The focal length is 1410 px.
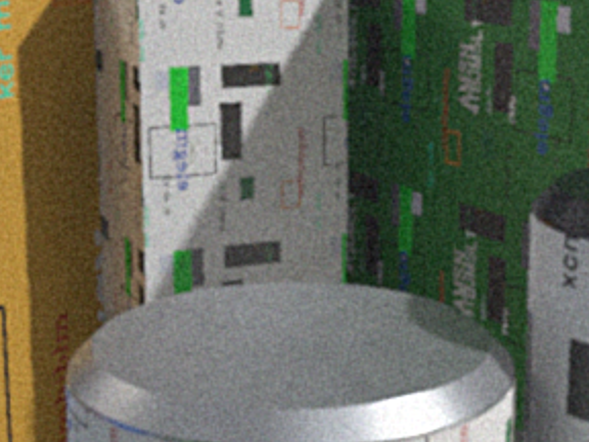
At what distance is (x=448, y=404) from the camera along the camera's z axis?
21.1 cm

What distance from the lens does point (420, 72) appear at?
0.422 m

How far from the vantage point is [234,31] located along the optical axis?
400 millimetres

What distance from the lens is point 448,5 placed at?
0.406 meters

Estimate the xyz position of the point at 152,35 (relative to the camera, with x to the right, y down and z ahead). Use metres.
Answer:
(-0.039, -0.051, 0.392)

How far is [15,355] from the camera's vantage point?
0.425 metres

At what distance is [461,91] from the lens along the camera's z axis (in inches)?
16.01

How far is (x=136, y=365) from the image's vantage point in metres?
0.223

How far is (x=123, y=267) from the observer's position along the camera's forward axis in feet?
1.411

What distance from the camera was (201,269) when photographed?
1.352 feet
